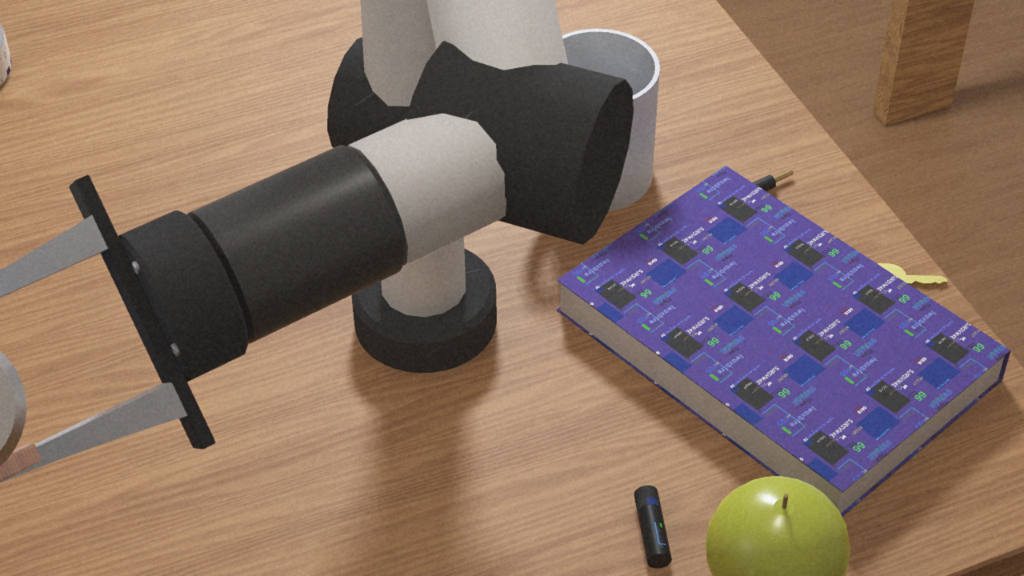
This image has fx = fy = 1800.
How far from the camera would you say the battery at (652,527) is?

About 1031 millimeters.

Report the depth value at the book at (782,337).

About 1115 millimeters.

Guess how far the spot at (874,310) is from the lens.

About 1131 millimeters.

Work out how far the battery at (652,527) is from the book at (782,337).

About 162 millimeters.

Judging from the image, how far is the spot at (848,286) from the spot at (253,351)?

About 382 millimeters.

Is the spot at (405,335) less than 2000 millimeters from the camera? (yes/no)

Yes.

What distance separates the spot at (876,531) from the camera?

About 1045 millimeters.

